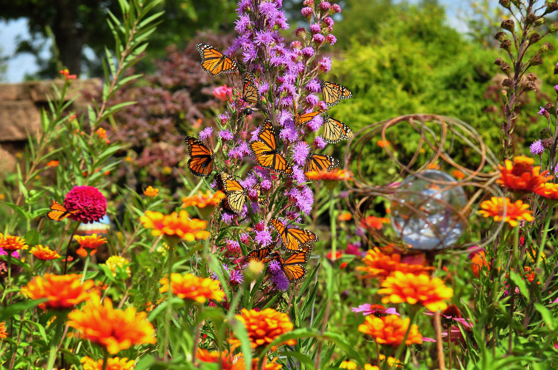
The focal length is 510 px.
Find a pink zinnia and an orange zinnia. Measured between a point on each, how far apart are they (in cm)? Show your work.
Pink zinnia: at (86, 204), depth ≈ 74.7 cm
Orange zinnia: at (112, 326), depth ≈ 46.9 cm
Difference in the image plane ≈ 16.5 cm
Depth difference = 74.7 - 46.9 = 27.8 cm
Straight-line distance = √(difference in the image plane² + depth difference²) = √(16.5² + 27.8²) = 32.3 cm
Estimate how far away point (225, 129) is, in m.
0.81
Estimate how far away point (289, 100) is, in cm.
73.9
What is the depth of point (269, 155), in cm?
71.0
